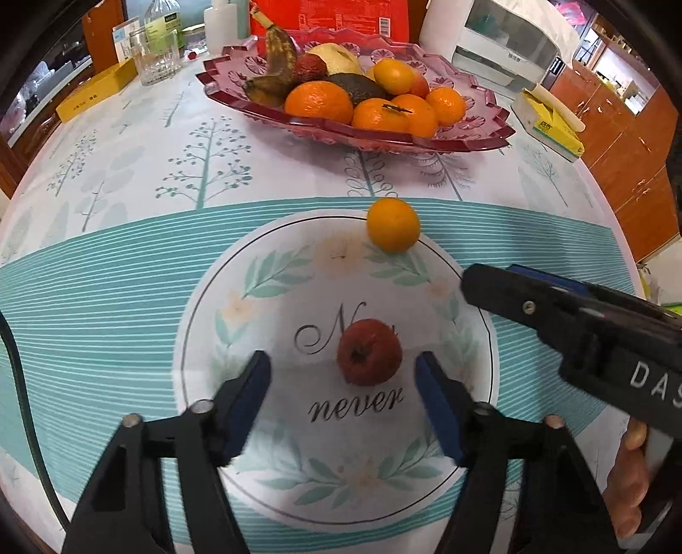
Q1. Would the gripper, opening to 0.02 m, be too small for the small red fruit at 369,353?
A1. Yep

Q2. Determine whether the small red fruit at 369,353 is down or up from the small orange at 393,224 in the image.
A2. Down

